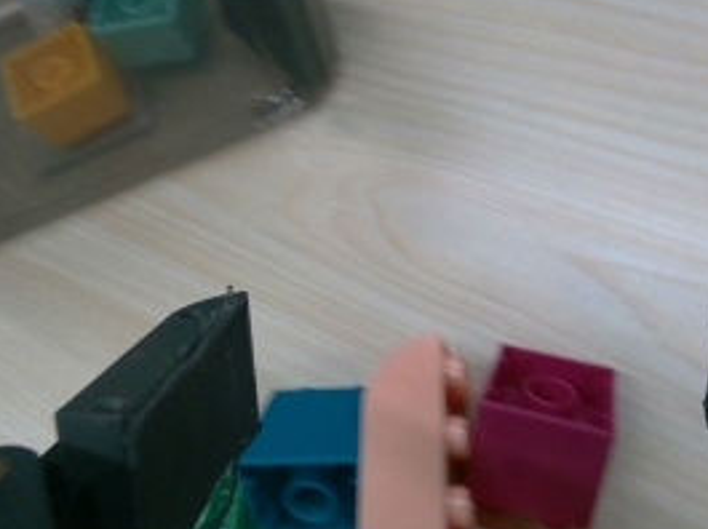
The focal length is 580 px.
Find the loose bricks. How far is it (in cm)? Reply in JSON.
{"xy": [543, 431], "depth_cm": 13.3}
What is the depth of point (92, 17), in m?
0.214
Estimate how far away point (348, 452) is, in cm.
13.7
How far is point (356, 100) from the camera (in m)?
0.215
